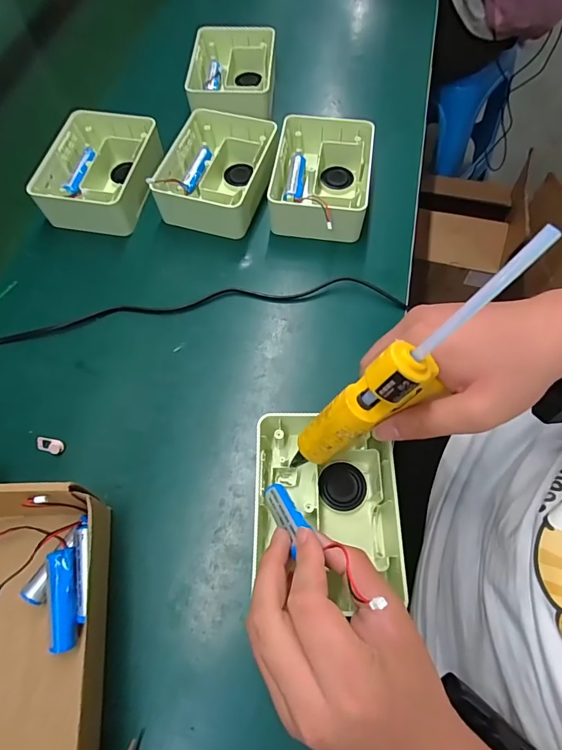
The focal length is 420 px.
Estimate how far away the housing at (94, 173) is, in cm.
49.0
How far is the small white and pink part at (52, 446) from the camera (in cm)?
37.1
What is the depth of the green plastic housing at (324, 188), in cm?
47.9
